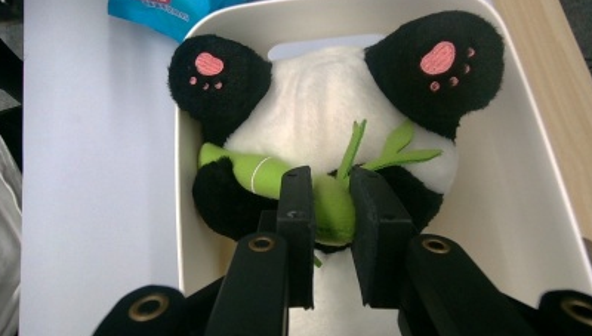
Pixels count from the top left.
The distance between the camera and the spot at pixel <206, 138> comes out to 6.7 inches.
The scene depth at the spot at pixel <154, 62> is 13.3 inches.
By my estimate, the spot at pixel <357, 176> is 3.8 inches from the camera.
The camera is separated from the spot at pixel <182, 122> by 6.4 inches.
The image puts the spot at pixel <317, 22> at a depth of 7.7 inches.
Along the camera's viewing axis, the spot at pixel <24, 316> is 11.0 inches out.
